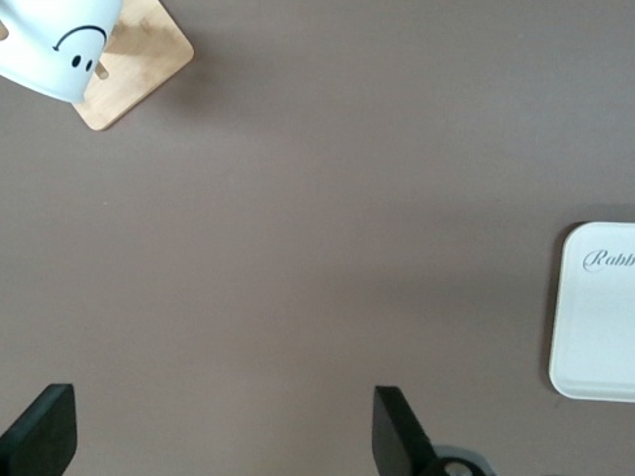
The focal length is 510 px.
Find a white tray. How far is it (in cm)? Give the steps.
Location: (609, 354)
Endpoints: (608, 400), (615, 224)
Size in the image = sqrt((615 - 608)^2 + (400 - 224)^2) = 176 px
Actual size: about 21.9 cm
Depth = focal length * actual size / size in the image = 510 * 21.9 / 176 = 63.5 cm
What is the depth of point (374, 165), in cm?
61.0
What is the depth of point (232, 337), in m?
0.655
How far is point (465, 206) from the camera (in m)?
0.607
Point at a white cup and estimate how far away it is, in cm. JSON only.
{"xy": [57, 8], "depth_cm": 33.3}
